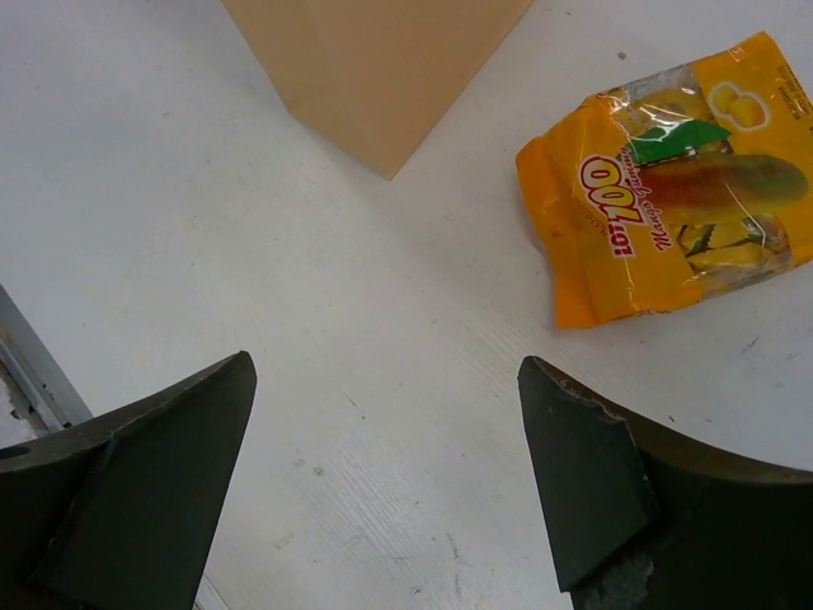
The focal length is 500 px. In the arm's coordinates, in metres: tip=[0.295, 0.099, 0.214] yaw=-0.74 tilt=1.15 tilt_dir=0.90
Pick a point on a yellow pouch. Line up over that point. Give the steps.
Yellow pouch: at (667, 191)
Going straight down, the gripper lands at: (439, 409)
Error right in the image ≈ 0.139 m
Error up in the image ≈ 0.120 m
Image right, in the arm's axes = (cos(yaw), sin(yaw)) = (cos(-0.74), sin(-0.74)) = (0.738, -0.674)
Image up, in the arm's axes = (-sin(yaw), cos(yaw)) = (0.674, 0.738)
Move = error right · image right + error up · image up = 0.139 · (0.738, -0.674) + 0.120 · (0.674, 0.738) = (0.183, -0.005) m
Goal = tip + move = (0.295, 0.099) + (0.183, -0.005) = (0.478, 0.094) m
Distance to move = √(0.183² + (-0.005)²) = 0.183 m
Lined up before moving (within 0.02 m)? 0.183 ≥ 0.02, so no
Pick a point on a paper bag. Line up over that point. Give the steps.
Paper bag: at (369, 70)
Going straight down, the gripper lands at: (439, 409)
Error right in the image ≈ -0.030 m
Error up in the image ≈ 0.184 m
Image right, in the arm's axes = (cos(yaw), sin(yaw)) = (cos(-0.74), sin(-0.74)) = (0.738, -0.674)
Image up, in the arm's axes = (-sin(yaw), cos(yaw)) = (0.674, 0.738)
Move = error right · image right + error up · image up = -0.030 · (0.738, -0.674) + 0.184 · (0.674, 0.738) = (0.102, 0.156) m
Goal = tip + move = (0.295, 0.099) + (0.102, 0.156) = (0.397, 0.255) m
Distance to move = √(0.102² + 0.156²) = 0.186 m
Lined up before moving (within 0.02 m)? 0.186 ≥ 0.02, so no
